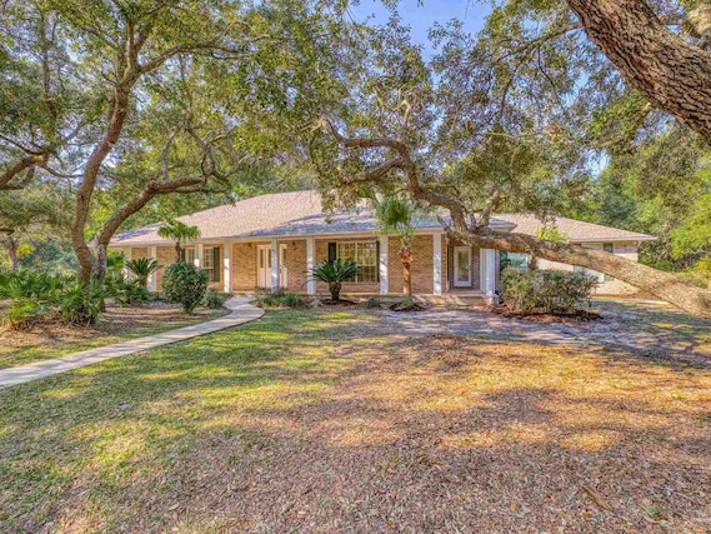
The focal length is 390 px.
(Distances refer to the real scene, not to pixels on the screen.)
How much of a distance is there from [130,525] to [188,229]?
37.6 ft

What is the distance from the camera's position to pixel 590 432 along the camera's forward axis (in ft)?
11.7

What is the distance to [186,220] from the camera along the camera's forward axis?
65.8 feet

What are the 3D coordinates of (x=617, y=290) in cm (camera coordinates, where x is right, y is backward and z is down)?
(1249, -1880, 113)

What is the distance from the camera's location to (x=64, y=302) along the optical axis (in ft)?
28.3

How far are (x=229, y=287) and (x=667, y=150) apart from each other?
15402mm

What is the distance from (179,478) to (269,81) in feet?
18.1

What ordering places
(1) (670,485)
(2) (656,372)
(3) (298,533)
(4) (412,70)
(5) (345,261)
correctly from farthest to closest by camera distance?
(5) (345,261), (4) (412,70), (2) (656,372), (1) (670,485), (3) (298,533)

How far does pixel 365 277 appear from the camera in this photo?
15.9 metres

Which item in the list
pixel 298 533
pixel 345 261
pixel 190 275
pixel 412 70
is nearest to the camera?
pixel 298 533

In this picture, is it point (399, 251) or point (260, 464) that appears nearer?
point (260, 464)

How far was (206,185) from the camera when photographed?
12.8 meters

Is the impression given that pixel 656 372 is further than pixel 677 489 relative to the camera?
Yes

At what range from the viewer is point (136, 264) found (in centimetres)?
1442

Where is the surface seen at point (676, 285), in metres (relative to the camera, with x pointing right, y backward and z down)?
(2.88, -3.55, 0.17)

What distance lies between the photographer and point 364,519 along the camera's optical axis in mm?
2431

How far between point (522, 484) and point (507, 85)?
698 cm

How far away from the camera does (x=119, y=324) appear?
31.9 ft

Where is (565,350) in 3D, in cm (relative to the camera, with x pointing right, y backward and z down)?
(373, -700, 149)

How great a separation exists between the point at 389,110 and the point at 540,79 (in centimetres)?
303

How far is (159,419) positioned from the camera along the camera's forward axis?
154 inches

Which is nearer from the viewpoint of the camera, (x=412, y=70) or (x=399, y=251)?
(x=412, y=70)

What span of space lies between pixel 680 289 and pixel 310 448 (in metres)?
3.54
